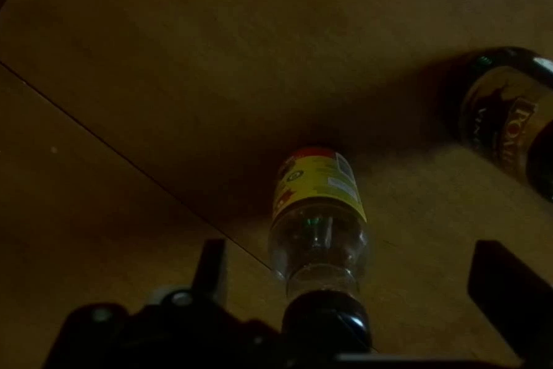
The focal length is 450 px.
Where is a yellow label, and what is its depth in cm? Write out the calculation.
Location: (316, 176)
Edge pixels: (277, 183), (355, 184)
Size in pixels = √((355 − 277)² + (184 − 183)²) = 78 px
Actual size ≈ 5.7 cm
Depth = focal length × actual size / size in pixels = 450 × 5.7 / 78 = 32.9 cm
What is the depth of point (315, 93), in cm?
35.0
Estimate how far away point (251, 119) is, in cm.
36.4
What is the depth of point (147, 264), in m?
0.437
